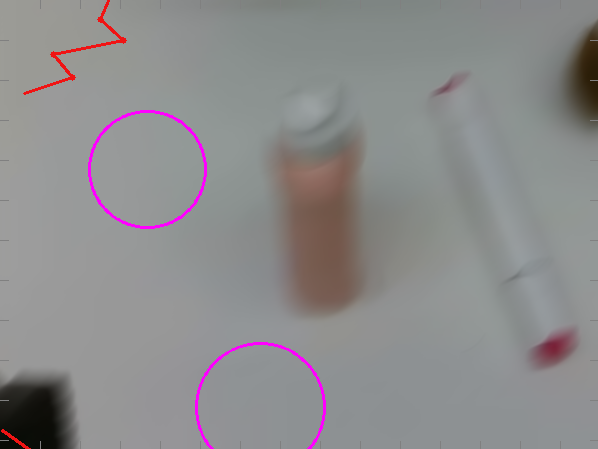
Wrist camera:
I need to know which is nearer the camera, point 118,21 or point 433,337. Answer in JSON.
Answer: {"estimate": "point 433,337"}
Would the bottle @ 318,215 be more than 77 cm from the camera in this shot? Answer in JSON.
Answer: {"estimate": false}
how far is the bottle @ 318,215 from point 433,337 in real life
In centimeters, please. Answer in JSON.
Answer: {"estimate_cm": 9.2}
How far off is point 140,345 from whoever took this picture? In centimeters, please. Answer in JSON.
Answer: {"estimate_cm": 43.1}
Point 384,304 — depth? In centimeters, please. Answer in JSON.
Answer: {"estimate_cm": 43.7}
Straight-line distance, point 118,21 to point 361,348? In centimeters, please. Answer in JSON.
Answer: {"estimate_cm": 24.4}
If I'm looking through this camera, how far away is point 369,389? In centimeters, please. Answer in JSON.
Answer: {"estimate_cm": 41.4}
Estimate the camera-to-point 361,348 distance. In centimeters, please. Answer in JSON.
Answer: {"estimate_cm": 42.5}
